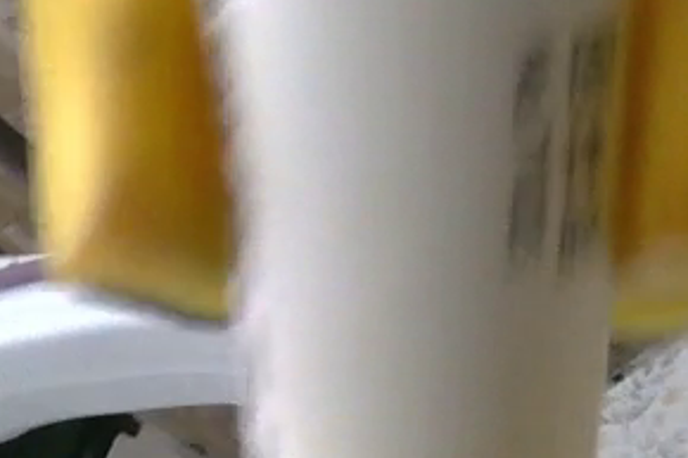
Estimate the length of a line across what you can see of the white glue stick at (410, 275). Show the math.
Physical span ≈ 2.2 cm
Edge pixels: (242, 271), (610, 280)
Span in pixels = √((610 − 242)² + (280 − 271)²) = 368 px
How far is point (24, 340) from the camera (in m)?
0.320
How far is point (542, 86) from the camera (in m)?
0.047
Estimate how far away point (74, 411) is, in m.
0.337
